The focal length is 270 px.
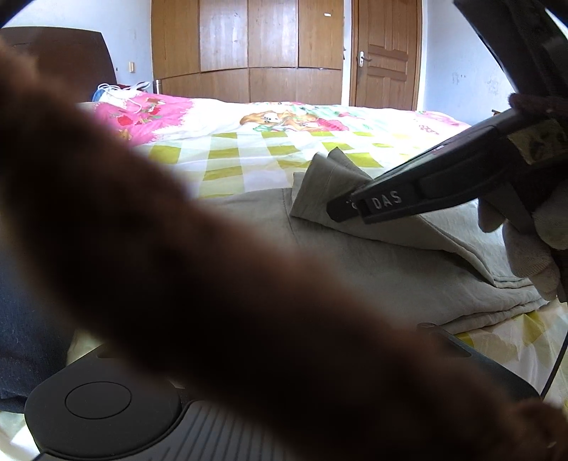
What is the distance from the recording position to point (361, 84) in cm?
257.2

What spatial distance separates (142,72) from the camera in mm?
1585

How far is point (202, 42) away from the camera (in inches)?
66.55

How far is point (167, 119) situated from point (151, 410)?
0.90 m

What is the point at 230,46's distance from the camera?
69.30 inches

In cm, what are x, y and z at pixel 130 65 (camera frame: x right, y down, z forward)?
(-112.1, -129.7, 134.5)

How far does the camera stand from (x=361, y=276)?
158 millimetres

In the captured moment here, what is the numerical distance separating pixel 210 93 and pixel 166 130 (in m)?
1.72

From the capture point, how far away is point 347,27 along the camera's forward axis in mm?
2142

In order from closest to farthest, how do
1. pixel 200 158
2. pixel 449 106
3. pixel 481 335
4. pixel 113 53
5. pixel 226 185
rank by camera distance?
1. pixel 481 335
2. pixel 226 185
3. pixel 200 158
4. pixel 113 53
5. pixel 449 106

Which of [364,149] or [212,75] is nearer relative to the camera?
[364,149]

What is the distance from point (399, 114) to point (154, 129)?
37.04 inches

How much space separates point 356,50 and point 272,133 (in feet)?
8.99

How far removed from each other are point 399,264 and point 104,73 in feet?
4.96

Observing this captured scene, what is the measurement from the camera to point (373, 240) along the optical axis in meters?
0.18

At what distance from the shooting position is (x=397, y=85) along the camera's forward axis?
2601mm

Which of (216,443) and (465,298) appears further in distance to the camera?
(465,298)

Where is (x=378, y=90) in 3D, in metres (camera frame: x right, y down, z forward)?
(1.111, -1.839, 2.628)

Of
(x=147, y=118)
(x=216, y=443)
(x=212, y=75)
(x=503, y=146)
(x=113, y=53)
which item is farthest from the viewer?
(x=212, y=75)

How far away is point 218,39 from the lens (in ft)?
5.58

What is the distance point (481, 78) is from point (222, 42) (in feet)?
8.02

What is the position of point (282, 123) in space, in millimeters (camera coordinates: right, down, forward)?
(-7, -339, 690)

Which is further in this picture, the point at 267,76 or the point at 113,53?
the point at 267,76
